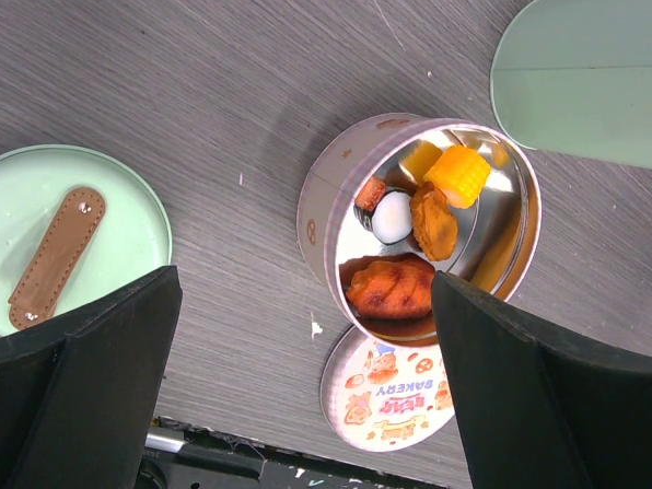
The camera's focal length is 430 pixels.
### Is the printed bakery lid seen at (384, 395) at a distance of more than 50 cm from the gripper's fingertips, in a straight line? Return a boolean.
false

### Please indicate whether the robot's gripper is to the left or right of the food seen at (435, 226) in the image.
left

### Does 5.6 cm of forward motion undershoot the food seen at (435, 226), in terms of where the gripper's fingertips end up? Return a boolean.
true

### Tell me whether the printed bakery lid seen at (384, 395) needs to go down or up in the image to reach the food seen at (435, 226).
up

